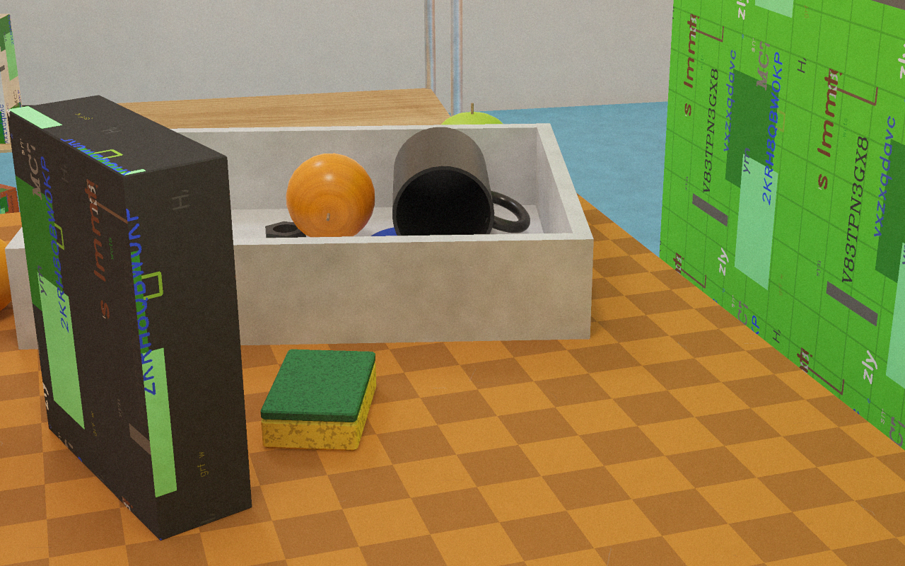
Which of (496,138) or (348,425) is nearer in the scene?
(348,425)

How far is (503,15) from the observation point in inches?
179.00

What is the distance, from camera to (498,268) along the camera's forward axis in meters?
0.93

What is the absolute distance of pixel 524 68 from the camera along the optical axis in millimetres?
4628

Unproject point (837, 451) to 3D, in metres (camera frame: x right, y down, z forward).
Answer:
(0.229, 0.100, 0.798)

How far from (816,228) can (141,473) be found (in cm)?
65.3

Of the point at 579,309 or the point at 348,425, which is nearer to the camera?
the point at 348,425

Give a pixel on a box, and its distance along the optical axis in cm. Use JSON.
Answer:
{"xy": [136, 306], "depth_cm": 66.1}

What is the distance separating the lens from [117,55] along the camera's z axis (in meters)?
4.37

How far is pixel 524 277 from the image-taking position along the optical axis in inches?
36.61

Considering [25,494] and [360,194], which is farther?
[360,194]

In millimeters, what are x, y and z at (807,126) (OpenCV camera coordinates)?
(299, -132, 1131)

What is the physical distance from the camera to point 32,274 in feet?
2.57

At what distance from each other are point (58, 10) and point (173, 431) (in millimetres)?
3869

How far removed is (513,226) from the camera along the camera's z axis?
3.538ft

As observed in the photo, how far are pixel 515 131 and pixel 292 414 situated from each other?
0.47m

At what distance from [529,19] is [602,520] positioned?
13.049 feet

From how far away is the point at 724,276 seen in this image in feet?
4.29

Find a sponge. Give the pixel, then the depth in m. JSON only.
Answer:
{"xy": [319, 400], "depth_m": 0.806}
